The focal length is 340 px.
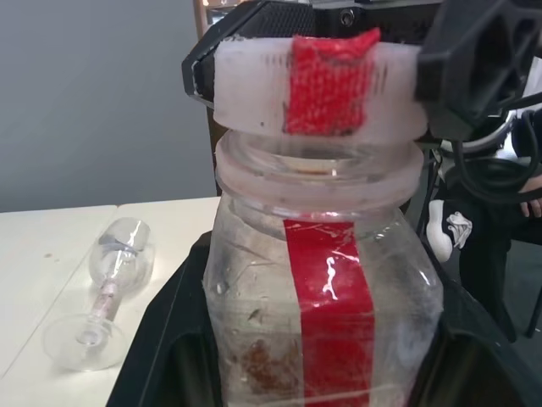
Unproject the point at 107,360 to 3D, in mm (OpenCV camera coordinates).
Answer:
(-152, 143, 308)

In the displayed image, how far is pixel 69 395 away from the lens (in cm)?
28.3

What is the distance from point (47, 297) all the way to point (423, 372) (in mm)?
444

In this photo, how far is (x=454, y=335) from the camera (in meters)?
0.058

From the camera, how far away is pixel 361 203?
0.199ft

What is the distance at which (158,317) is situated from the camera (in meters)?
0.063

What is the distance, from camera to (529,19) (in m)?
0.068

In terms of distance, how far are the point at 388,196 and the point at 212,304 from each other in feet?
0.125

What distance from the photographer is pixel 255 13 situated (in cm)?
8.0

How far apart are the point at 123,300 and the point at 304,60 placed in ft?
1.270

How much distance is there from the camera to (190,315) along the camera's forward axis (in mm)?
62

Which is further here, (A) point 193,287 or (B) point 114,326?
(B) point 114,326

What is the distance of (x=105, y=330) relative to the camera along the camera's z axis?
293 millimetres

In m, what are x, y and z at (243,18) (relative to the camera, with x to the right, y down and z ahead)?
(-0.007, -0.044, 0.079)

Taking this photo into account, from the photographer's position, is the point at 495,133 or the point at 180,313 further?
the point at 495,133

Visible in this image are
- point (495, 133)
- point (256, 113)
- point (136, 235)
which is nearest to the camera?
point (256, 113)

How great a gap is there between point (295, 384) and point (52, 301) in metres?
0.418

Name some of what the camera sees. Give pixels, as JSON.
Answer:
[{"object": "glass", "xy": [108, 297]}]
